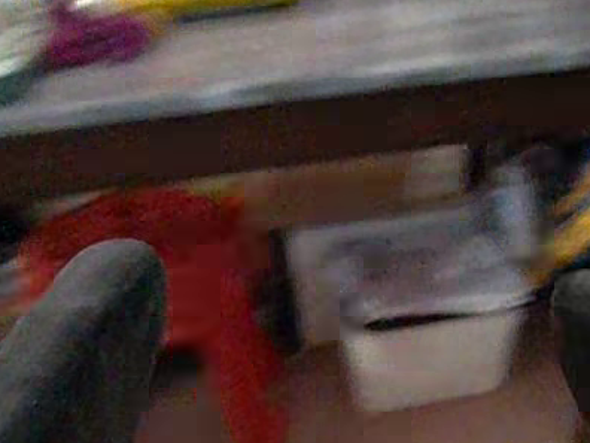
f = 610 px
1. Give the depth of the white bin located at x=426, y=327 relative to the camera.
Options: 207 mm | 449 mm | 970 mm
970 mm
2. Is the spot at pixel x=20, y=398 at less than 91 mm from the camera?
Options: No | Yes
Yes
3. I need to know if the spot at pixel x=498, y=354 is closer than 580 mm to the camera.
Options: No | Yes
No
